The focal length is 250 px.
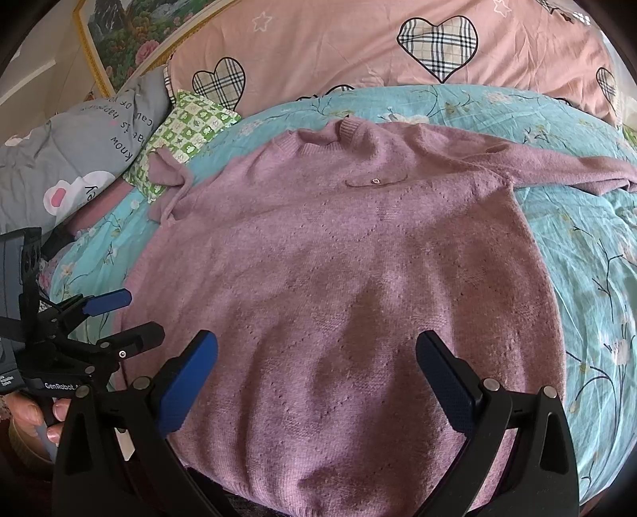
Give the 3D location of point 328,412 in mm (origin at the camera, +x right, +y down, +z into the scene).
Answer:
(6, 74, 106)

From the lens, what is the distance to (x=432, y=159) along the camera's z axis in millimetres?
243

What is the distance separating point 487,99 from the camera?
1.066ft

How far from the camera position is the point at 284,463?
0.296ft

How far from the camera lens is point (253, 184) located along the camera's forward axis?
11.71 inches

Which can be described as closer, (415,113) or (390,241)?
(390,241)

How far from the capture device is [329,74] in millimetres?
468

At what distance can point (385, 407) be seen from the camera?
0.336 feet

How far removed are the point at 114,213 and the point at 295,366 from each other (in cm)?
56.6

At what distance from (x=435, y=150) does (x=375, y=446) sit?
302 mm

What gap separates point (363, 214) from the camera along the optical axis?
209mm

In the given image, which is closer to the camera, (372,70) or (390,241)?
(390,241)

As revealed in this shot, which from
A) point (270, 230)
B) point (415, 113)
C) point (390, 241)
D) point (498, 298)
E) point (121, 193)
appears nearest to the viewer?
point (498, 298)

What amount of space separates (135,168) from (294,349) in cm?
69.0

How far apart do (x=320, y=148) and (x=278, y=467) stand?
1.172 feet

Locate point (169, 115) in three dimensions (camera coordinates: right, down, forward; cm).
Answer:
(-42.4, -42.7, 52.3)

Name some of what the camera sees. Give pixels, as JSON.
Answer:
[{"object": "grey pillow", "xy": [80, 159]}]

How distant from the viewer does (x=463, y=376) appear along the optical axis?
65mm
